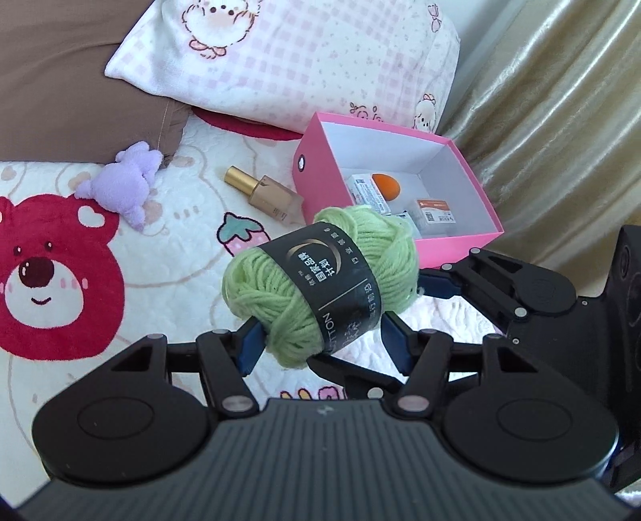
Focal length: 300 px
The perfume bottle at [263, 194] lies at roughly 38 centimeters from the camera.
The estimated depth of the yarn ball at [320, 284] from the camera is 14 centimeters.
In the real scene, the bedspread at [172, 257] and the spot at pixel [557, 259] are separated by 77 centimeters, point to point.
The distance separating the perfume bottle at [263, 194] and the yarn ball at [320, 284] is roughly 26 centimeters.
Checking the spot at pixel [557, 277] against the spot at pixel [220, 174], the farther from the camera turns out to be the spot at pixel [220, 174].
